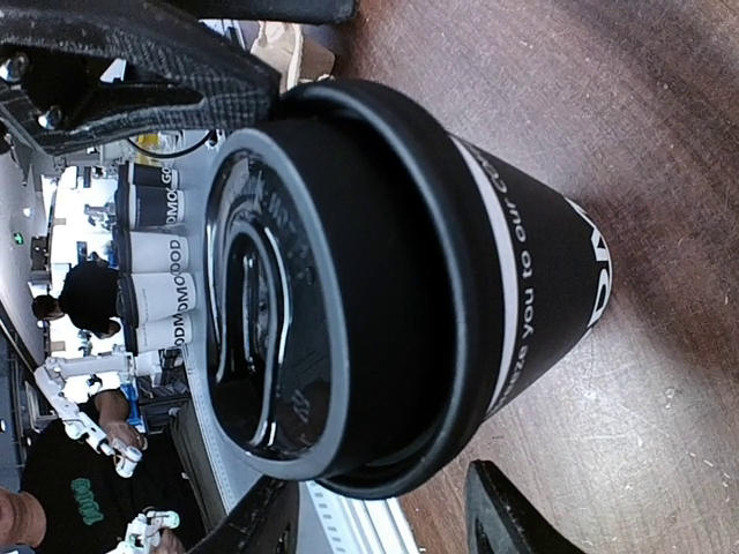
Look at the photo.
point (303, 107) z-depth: 69 mm
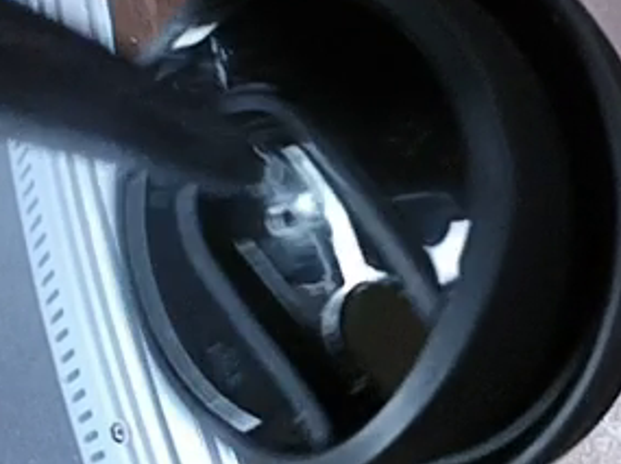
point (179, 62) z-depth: 105 mm
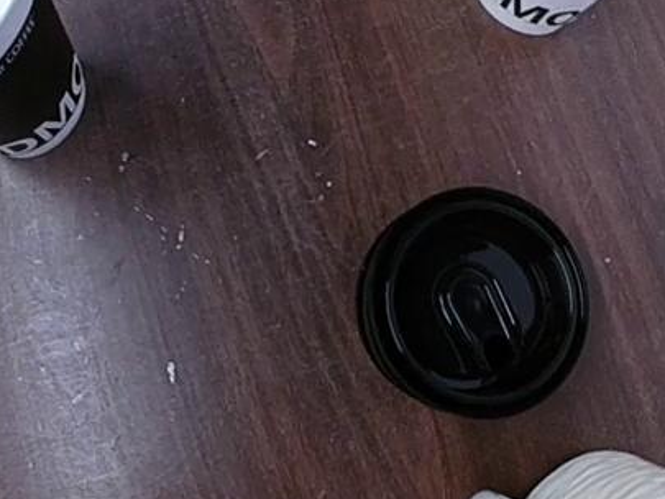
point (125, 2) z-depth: 267 mm
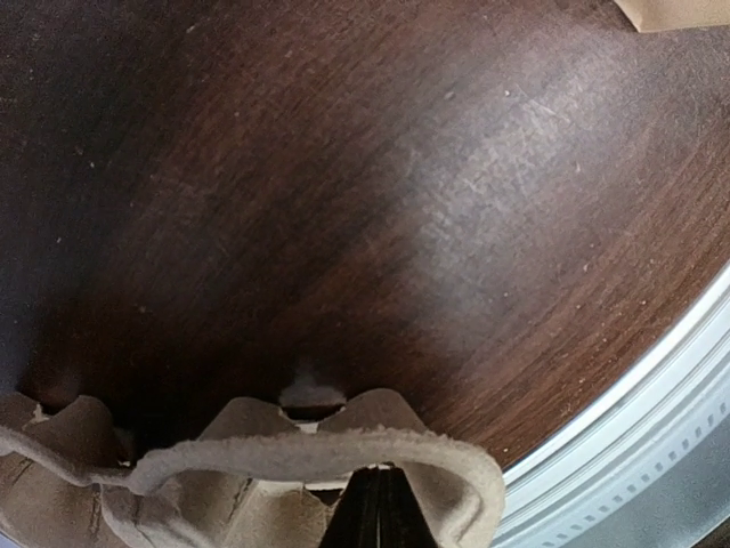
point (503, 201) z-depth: 96 mm
